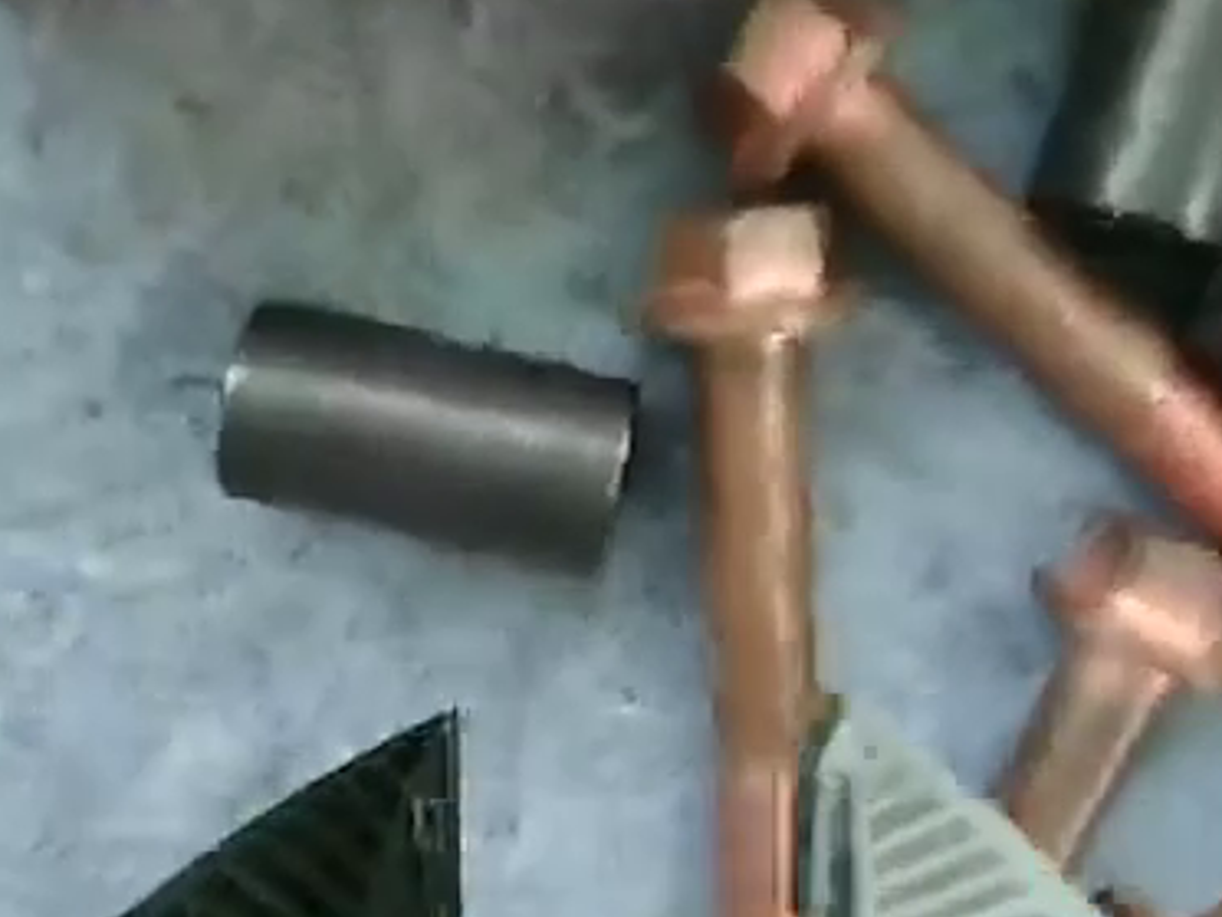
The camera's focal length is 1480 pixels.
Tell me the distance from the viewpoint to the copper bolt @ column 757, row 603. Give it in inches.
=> 4.9 in
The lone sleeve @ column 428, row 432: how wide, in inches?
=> 0.6 in
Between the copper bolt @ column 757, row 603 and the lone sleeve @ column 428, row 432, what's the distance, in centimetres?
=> 3.1 cm
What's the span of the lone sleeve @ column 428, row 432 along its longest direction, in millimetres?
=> 33 mm
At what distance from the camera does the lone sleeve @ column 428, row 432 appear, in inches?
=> 4.6 in
